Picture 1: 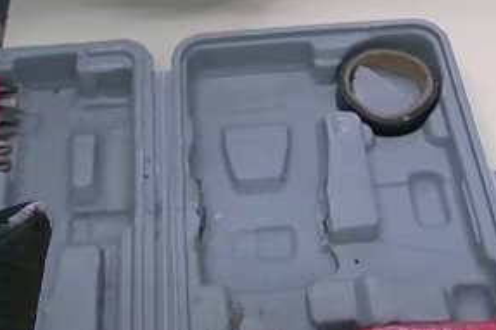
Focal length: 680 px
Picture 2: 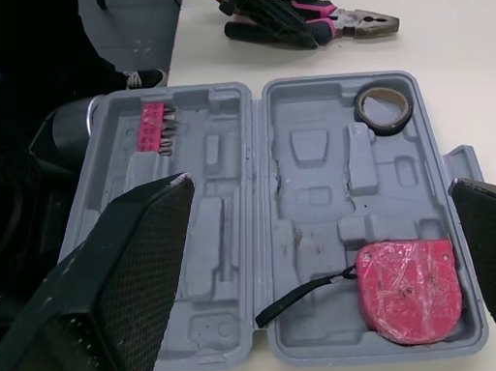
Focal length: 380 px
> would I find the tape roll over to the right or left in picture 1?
right
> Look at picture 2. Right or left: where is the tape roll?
right
